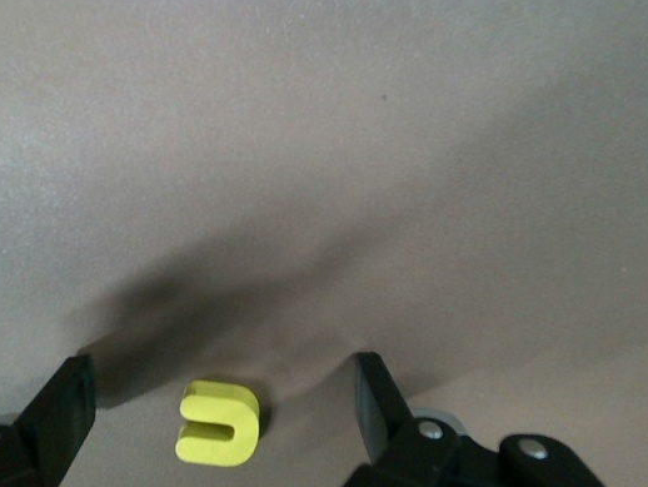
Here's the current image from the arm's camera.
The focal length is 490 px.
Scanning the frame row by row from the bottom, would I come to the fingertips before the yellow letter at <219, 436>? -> No.
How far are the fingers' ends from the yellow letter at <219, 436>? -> 0.9in in a straight line.
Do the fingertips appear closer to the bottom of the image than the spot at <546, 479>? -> No.
